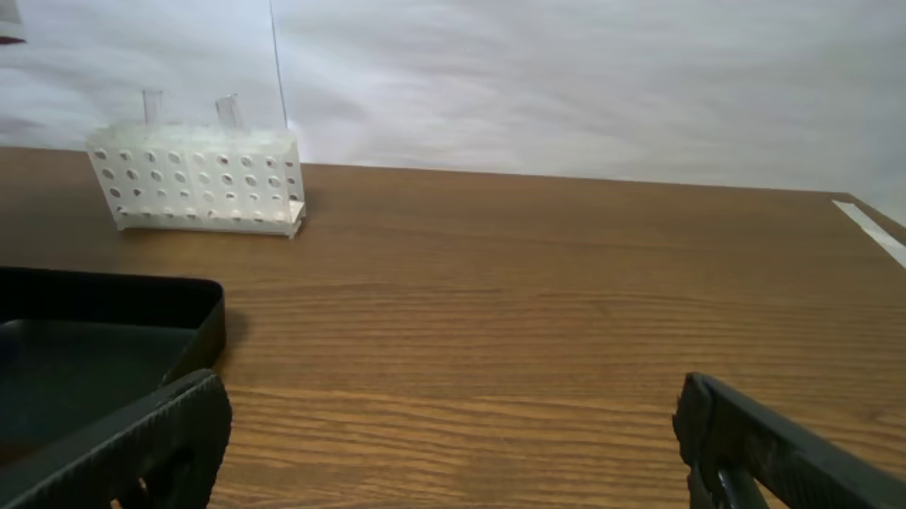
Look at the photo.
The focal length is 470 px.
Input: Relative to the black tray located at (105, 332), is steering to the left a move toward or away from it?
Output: Toward
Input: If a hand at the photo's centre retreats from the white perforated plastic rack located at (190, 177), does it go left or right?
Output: Right
